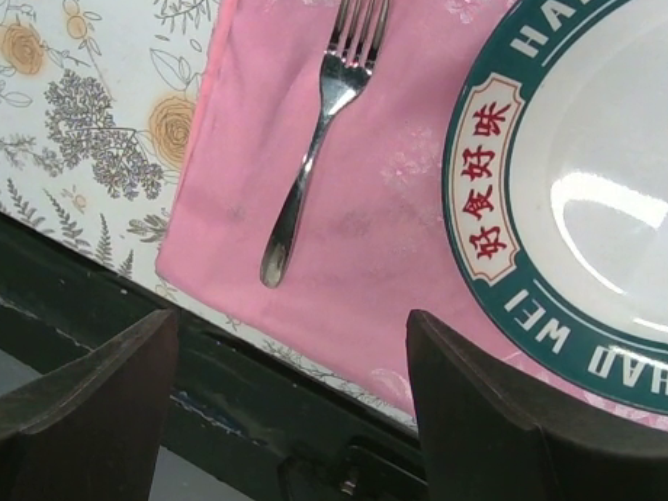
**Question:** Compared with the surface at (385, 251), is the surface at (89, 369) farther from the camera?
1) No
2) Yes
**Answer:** 1

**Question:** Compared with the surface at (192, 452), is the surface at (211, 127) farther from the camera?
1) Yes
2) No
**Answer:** 2

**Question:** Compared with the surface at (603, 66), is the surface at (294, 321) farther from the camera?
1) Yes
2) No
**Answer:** 1

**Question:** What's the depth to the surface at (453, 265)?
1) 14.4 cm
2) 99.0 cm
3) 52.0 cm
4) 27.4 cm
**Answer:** 4

